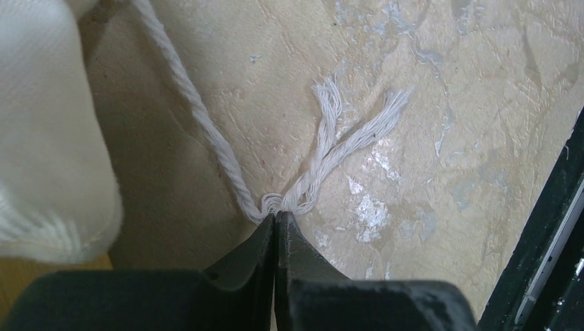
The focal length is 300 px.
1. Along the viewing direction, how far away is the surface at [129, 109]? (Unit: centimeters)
Depth: 14.2 centimeters.
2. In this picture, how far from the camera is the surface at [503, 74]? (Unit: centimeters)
Its depth is about 15.9 centimeters.
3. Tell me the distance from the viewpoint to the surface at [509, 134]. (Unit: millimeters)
Estimated at 163 millimeters.
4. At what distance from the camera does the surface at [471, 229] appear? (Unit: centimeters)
About 16.6 centimeters from the camera.
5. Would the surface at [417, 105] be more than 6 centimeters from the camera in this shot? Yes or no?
Yes
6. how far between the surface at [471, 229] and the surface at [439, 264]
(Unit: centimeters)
roughly 2.7 centimeters
